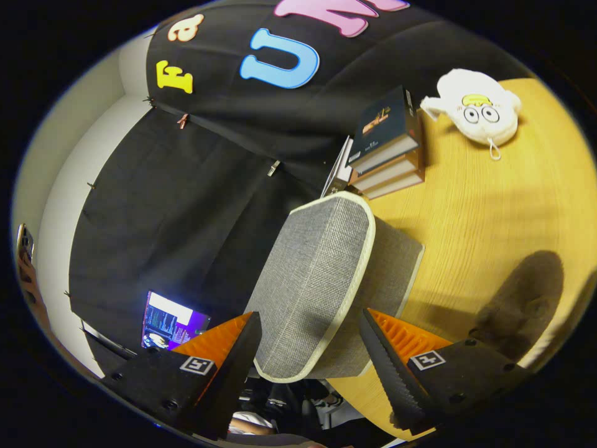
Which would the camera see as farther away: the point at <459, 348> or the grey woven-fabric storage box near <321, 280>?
grey woven-fabric storage box near <321, 280>
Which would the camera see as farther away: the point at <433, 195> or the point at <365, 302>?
point at <433, 195>
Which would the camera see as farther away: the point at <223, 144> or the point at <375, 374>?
point at <223, 144>
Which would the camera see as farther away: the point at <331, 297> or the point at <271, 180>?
point at <271, 180>
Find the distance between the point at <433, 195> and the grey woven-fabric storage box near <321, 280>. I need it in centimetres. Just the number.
26.7
